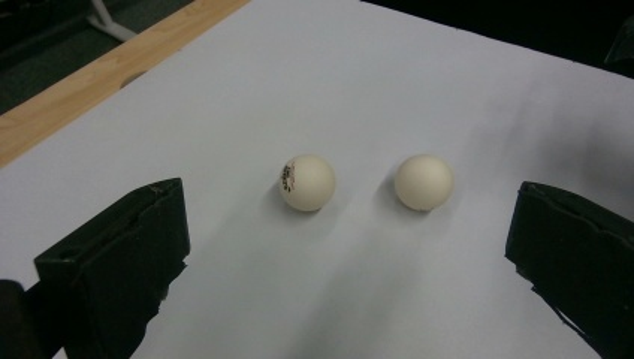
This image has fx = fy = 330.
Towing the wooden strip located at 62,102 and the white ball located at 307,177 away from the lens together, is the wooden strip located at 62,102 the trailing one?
No.
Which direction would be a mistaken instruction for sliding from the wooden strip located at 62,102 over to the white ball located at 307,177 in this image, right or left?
Left.
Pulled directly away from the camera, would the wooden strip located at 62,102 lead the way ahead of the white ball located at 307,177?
Yes.
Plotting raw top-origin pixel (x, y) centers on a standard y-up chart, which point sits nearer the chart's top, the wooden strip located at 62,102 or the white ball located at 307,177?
The white ball.
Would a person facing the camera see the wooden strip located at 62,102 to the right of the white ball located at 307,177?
Yes.
